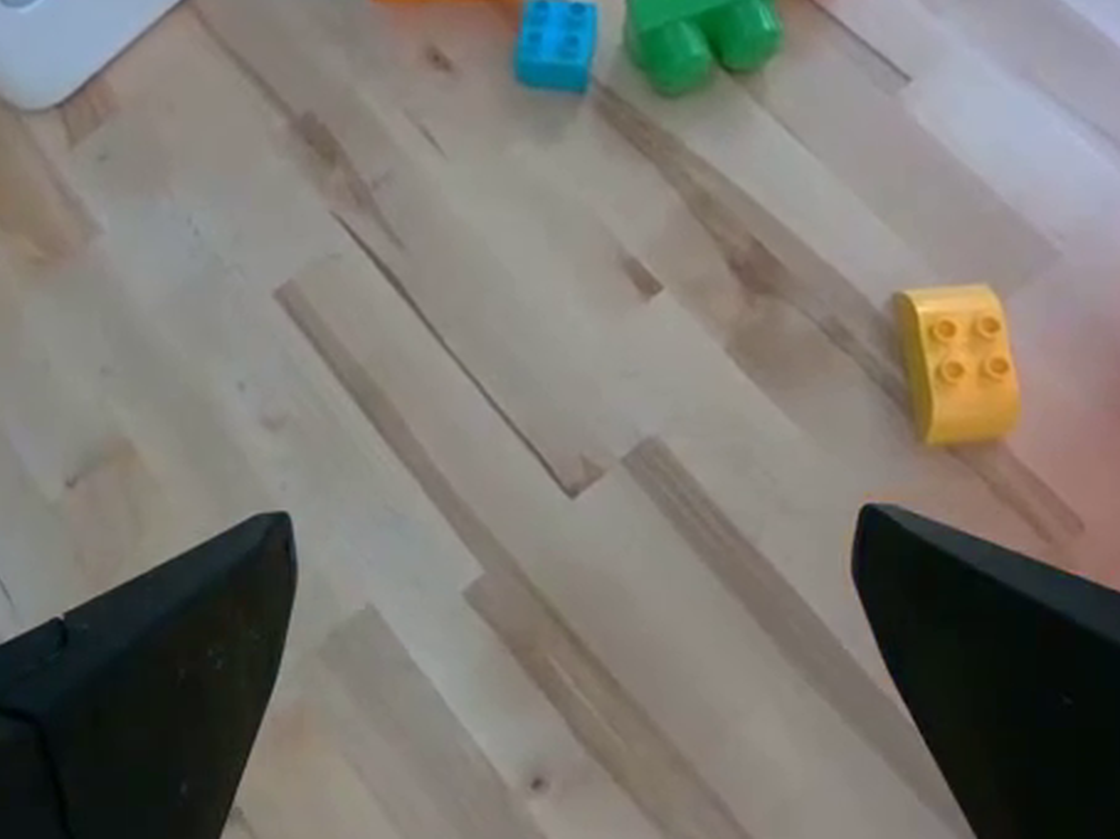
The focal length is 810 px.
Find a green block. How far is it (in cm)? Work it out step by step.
Pixel: (701, 18)
Edge pixels: (625, 37), (780, 37)
Span in the image = 780 - 625 = 155 px
Physical span ≈ 6.5 cm
Distance from the camera = focal length · physical span / span in the image = 810 · 6.5 / 155 = 34.0 cm
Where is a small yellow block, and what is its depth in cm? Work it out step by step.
Pixel: (963, 386)
Edge pixels: (946, 286), (973, 439)
Span in the image = √((973 - 946)² + (439 - 286)²) = 155 px
Physical span ≈ 5.9 cm
Distance from the camera = focal length · physical span / span in the image = 810 · 5.9 / 155 = 30.8 cm
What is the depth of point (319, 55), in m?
0.38
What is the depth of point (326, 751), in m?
0.31
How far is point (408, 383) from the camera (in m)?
0.34
